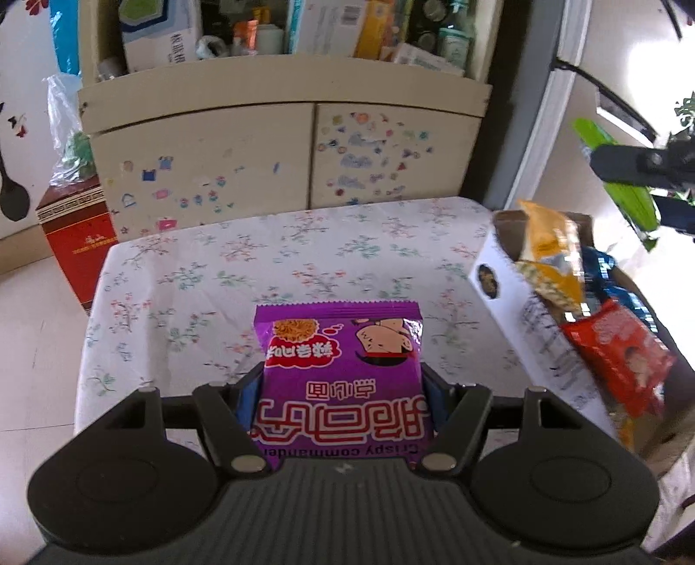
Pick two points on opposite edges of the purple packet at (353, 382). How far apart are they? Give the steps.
Actual span ≈ 6.4 cm
Opposite edges: (259, 386), (422, 380)
Span in the image = √((422 - 259)² + (386 - 380)²) = 163 px
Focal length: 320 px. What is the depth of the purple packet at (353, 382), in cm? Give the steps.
Depth = focal length · actual span / span in the image = 320 · 6.4 / 163 = 12.6 cm
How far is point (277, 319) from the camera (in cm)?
14.9
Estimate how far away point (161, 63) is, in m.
0.237
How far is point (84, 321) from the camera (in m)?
0.549
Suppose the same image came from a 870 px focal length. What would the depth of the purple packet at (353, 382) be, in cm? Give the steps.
Depth = focal length · actual span / span in the image = 870 · 6.4 / 163 = 34.2 cm
